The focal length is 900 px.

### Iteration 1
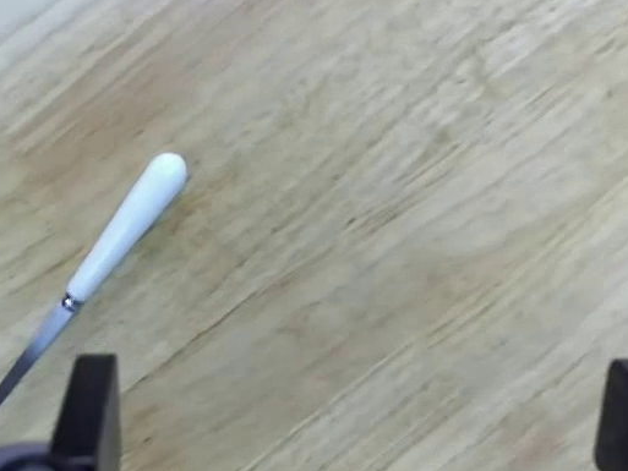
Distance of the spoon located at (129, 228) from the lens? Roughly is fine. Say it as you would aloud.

thirty-one centimetres

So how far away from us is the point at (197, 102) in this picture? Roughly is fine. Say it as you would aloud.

thirty-one centimetres

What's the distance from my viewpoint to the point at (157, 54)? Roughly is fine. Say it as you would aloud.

thirty centimetres


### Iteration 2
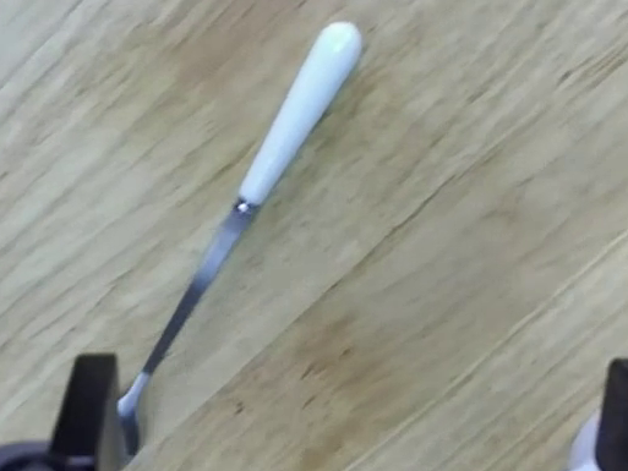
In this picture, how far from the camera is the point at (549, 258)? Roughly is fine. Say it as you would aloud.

thirty centimetres

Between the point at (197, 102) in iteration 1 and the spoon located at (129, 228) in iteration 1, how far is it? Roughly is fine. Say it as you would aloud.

five centimetres

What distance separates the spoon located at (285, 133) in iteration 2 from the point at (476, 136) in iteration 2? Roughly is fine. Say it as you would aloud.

six centimetres

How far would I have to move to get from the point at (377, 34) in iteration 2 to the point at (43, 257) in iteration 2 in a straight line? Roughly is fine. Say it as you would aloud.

thirteen centimetres

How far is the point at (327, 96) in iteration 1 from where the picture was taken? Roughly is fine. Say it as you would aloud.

thirty-two centimetres

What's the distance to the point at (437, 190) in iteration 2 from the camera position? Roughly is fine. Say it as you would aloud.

twenty-nine centimetres

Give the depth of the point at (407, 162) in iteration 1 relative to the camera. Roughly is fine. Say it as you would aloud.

thirty-three centimetres

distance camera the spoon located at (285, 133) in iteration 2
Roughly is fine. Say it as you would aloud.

twenty-eight centimetres

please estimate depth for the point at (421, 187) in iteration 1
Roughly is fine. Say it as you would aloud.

thirty-three centimetres

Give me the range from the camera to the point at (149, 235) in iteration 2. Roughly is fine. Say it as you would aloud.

twenty-nine centimetres

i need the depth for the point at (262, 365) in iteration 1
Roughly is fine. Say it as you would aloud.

thirty-three centimetres

